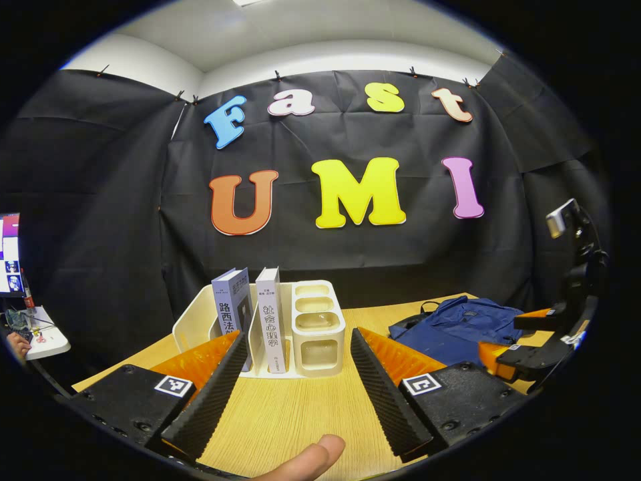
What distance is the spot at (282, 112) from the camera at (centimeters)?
~80.7 cm.
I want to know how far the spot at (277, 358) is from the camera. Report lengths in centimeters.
~36.0 cm.
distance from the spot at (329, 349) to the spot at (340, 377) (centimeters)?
~9.2 cm.
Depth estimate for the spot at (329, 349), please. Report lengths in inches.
~13.6 in.
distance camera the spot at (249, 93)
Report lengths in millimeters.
~819 mm.
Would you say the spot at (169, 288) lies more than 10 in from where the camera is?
Yes.
